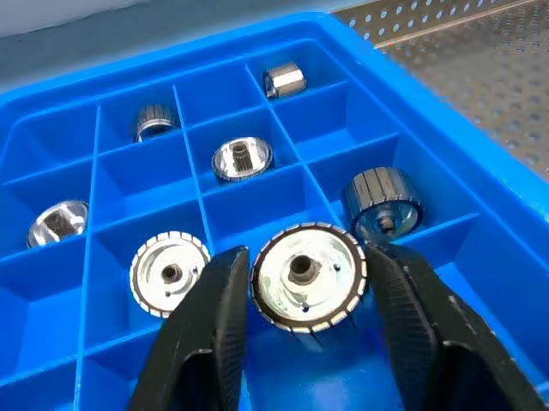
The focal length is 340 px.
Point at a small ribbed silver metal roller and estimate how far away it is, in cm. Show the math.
Location: (382, 200)
Edge pixels: (349, 212), (417, 194)
Apparent span = sqrt((417 - 349)^2 + (212 - 194)^2) = 70 px
Actual span ≈ 3.0 cm
Depth = focal length * actual span / apparent span = 340 * 3.0 / 70 = 14.6 cm
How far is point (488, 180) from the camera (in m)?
0.12
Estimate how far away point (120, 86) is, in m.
0.21
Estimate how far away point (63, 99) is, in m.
0.20
